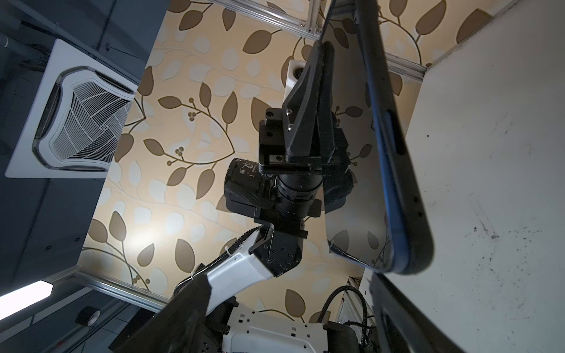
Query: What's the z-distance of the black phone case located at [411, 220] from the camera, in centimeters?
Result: 7.2 centimeters
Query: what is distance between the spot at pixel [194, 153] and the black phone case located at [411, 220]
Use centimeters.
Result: 75.5 centimeters
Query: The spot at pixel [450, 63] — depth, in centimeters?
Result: 54.8 centimeters
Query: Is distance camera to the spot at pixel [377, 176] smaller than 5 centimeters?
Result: nope
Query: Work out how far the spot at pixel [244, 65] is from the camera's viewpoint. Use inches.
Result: 28.7 inches
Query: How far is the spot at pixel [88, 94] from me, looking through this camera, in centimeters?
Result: 161.9 centimeters
